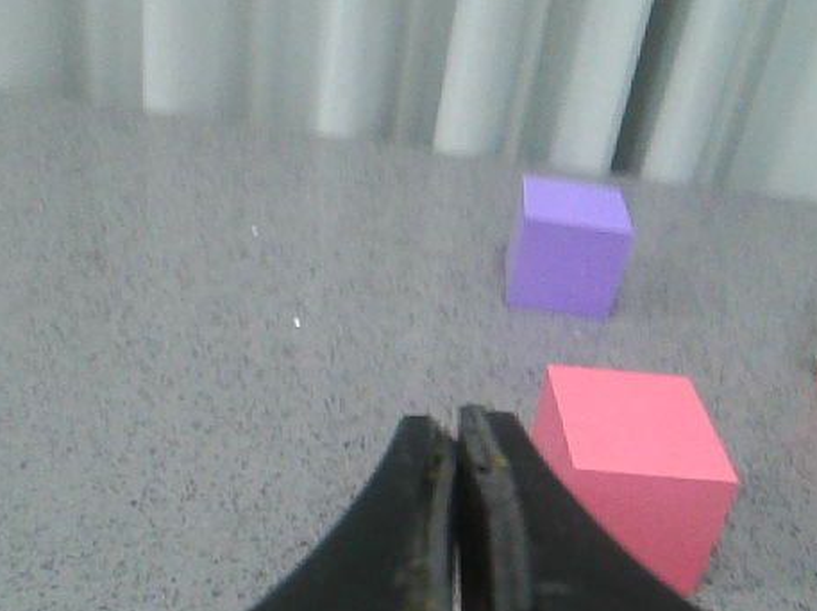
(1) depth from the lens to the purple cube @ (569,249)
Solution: About 48.5 centimetres.
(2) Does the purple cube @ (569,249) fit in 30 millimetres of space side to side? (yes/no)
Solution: No.
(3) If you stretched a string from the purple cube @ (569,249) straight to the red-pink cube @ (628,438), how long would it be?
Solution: About 18.2 centimetres.
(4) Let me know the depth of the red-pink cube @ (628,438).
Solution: About 31.8 centimetres.
